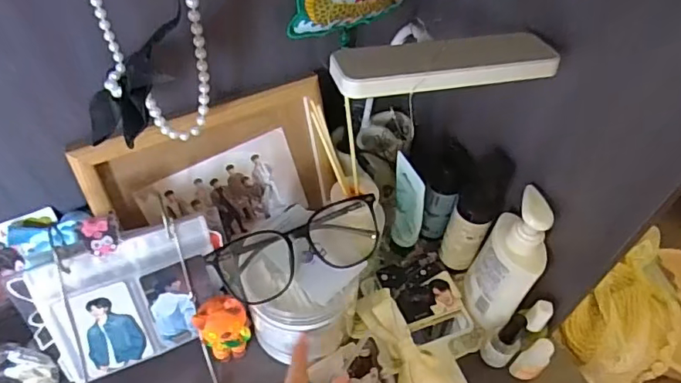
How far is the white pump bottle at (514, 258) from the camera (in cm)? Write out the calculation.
Edges: (547, 201), (474, 322)
Actual size ≈ 12.7 cm
Size in pixels = sqrt((547 - 474)^2 + (322 - 201)^2) = 141 px
Focal length ≈ 540 px
Depth = focal length * actual size / size in pixels = 540 * 12.7 / 141 = 48.6 cm
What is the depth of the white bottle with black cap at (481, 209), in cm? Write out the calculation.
Edges: (505, 150), (448, 269)
Actual size ≈ 12.6 cm
Size in pixels = sqrt((505 - 448)^2 + (269 - 150)^2) = 132 px
Depth = focal length * actual size / size in pixels = 540 * 12.6 / 132 = 51.5 cm
